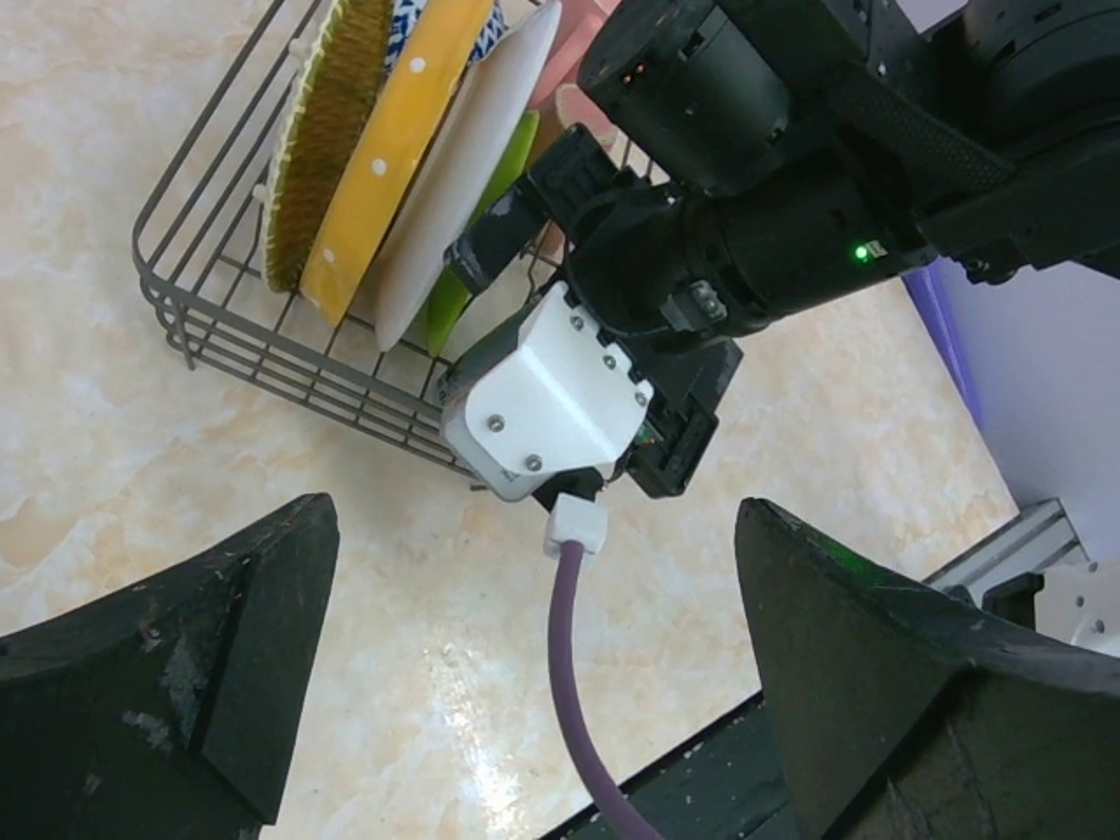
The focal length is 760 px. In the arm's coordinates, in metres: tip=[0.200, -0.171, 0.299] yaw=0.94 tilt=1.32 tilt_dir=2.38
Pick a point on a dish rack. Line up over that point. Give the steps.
Dish rack: pixel (210, 261)
Where the gripper would land: (275, 662)
Error right in the image ≈ -0.067 m
Error up in the image ≈ 0.216 m
Image right, in the arm's axes = (cos(yaw), sin(yaw)) = (cos(0.94), sin(0.94)) = (0.590, 0.808)
Image up, in the arm's axes = (-sin(yaw), cos(yaw)) = (-0.808, 0.590)
Move = error right * image right + error up * image up = -0.067 * (0.590, 0.808) + 0.216 * (-0.808, 0.590) = (-0.214, 0.073) m
Target = tip + move = (0.200, -0.171) + (-0.214, 0.073) = (-0.014, -0.098) m
Distance to move = sqrt((-0.214)^2 + 0.073^2) = 0.226 m
Lined up already (within 0.02 m)? 0.226 >= 0.02, so no
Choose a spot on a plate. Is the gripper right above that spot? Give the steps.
Plate: pixel (412, 104)
Where the gripper would land: (275, 662)
Error right in the image ≈ -0.005 m, ignoring height (the point only appears right of the landing spot because of the viewpoint)
Error up in the image ≈ 0.197 m
Image right, in the arm's axes = (cos(yaw), sin(yaw)) = (cos(0.94), sin(0.94)) = (0.590, 0.808)
Image up, in the arm's axes = (-sin(yaw), cos(yaw)) = (-0.808, 0.590)
Move = error right * image right + error up * image up = -0.005 * (0.590, 0.808) + 0.197 * (-0.808, 0.590) = (-0.162, 0.112) m
Target = tip + move = (0.200, -0.171) + (-0.162, 0.112) = (0.038, -0.059) m
Distance to move = sqrt((-0.162)^2 + 0.112^2) = 0.197 m
Lined up (within 0.02 m)? 0.197 >= 0.02, so no
